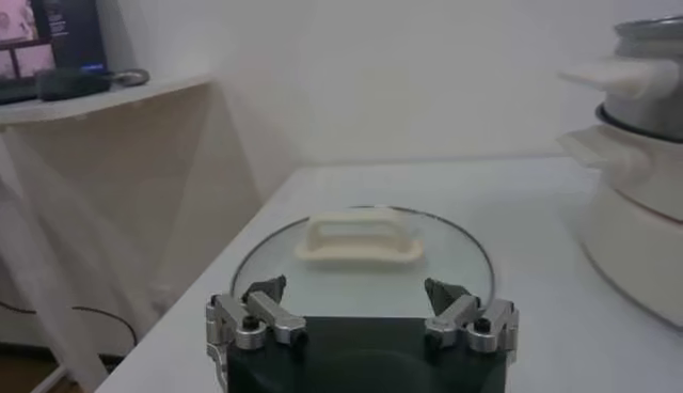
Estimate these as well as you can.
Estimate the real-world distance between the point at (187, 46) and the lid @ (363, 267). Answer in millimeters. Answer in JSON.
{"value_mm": 578}
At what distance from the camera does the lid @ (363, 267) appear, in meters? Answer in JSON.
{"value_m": 0.384}
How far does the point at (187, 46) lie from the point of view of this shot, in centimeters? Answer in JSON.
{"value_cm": 68.2}
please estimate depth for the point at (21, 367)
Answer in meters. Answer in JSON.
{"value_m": 1.244}
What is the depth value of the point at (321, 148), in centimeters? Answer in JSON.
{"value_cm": 71.0}
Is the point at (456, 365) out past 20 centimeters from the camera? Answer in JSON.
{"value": false}
